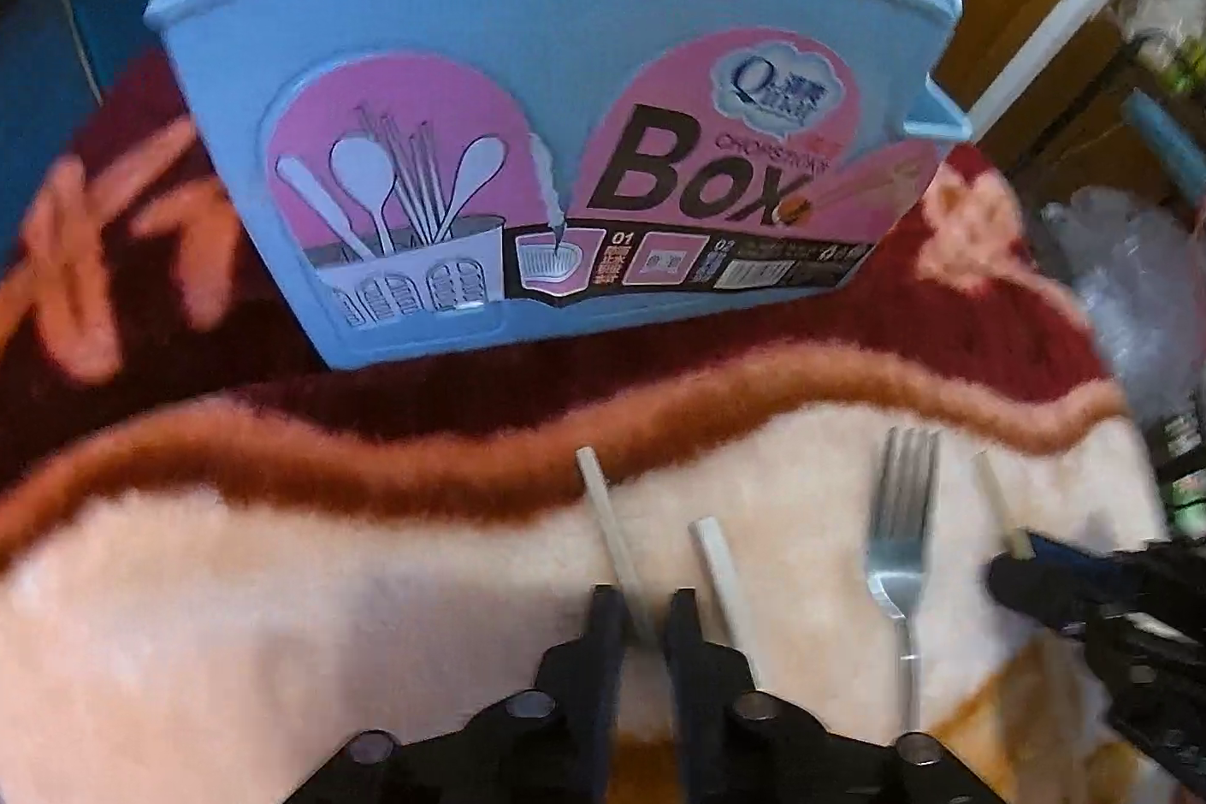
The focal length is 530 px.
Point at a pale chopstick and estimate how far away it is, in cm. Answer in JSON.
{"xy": [587, 461], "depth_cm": 13.0}
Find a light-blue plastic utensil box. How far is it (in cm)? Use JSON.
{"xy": [592, 36], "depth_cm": 6.2}
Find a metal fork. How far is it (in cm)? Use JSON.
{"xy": [901, 507], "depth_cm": 14.8}
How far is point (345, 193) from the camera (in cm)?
7.6
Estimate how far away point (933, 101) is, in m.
0.115
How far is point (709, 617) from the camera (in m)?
0.126
